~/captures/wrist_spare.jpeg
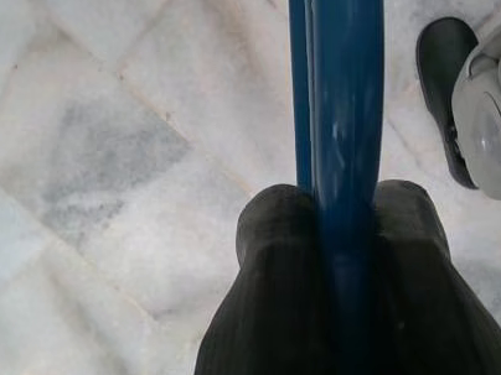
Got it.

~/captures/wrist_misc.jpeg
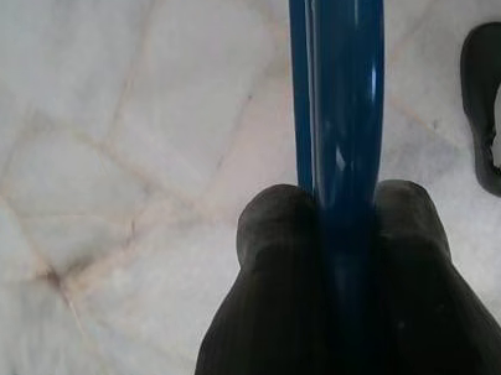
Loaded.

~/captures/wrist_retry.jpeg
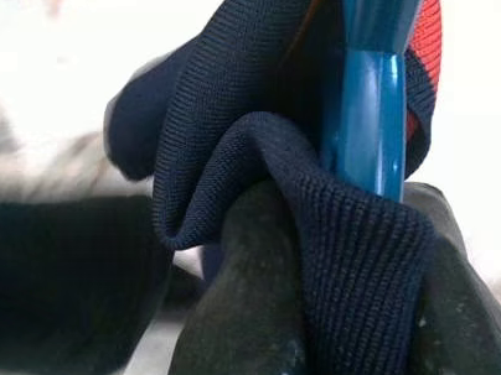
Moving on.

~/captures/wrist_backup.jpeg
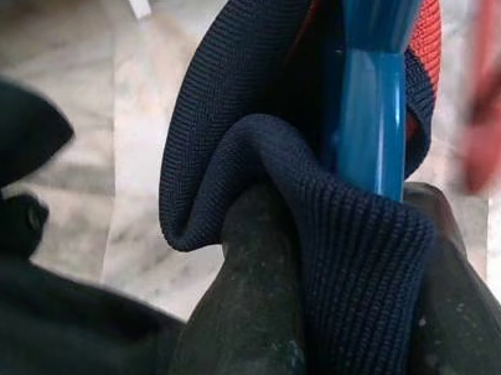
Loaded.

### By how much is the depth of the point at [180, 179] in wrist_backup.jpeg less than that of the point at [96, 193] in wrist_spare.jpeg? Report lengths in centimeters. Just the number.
60.5

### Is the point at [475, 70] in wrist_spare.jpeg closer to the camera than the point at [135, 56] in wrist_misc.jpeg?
Yes.

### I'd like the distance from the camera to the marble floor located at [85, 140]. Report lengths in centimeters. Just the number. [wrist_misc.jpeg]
65.7

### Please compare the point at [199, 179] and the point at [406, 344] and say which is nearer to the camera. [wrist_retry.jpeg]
point at [406, 344]

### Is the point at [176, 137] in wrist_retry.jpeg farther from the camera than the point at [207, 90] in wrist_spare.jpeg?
No.

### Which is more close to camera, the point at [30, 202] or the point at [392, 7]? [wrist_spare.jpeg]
point at [392, 7]

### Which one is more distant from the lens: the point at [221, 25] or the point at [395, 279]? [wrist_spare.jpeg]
point at [221, 25]

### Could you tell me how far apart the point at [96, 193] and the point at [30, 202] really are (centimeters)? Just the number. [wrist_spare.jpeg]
11.0

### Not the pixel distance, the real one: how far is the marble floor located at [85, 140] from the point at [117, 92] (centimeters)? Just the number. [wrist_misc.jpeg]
8.2

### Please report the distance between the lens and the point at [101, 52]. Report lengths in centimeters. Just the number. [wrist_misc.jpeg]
61.2

